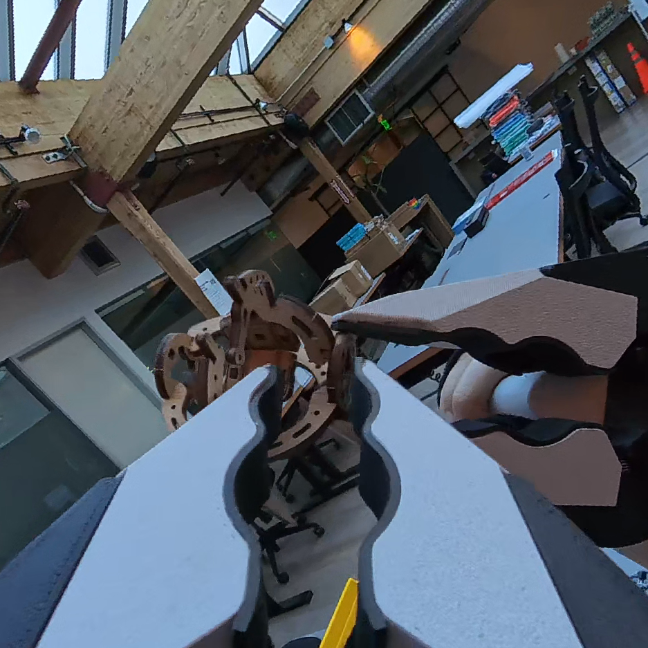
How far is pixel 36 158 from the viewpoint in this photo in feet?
15.418

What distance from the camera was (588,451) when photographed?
0.555ft

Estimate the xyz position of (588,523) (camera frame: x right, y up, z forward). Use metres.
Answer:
(0.083, -0.064, 0.168)

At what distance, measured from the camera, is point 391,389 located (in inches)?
4.67

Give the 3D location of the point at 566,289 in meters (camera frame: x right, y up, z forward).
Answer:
(0.073, 0.008, 0.172)

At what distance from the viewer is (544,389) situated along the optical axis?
0.667 feet

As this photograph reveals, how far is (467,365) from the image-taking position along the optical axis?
9.67 inches

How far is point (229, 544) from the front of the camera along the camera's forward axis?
0.253 ft

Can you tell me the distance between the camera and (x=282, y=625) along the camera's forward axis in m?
2.639

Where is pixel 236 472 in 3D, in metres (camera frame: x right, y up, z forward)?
(-0.015, -0.027, 0.094)

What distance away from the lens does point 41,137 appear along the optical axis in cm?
491.3

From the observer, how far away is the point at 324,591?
2.672 meters
